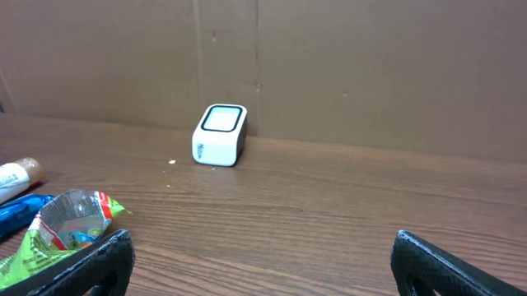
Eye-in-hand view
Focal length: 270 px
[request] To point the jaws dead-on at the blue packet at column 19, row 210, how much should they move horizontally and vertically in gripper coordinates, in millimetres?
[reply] The in-plane displacement from the gripper axis to the blue packet at column 19, row 210 amounts to 322 mm to the left and 152 mm down.
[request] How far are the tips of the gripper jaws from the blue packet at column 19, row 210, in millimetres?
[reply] Distance is 413 mm.
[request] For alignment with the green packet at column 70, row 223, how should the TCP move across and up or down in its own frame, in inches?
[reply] It's 8.8 in to the left and 5.4 in down.
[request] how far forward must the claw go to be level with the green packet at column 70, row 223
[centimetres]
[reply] Still 16.9 cm.
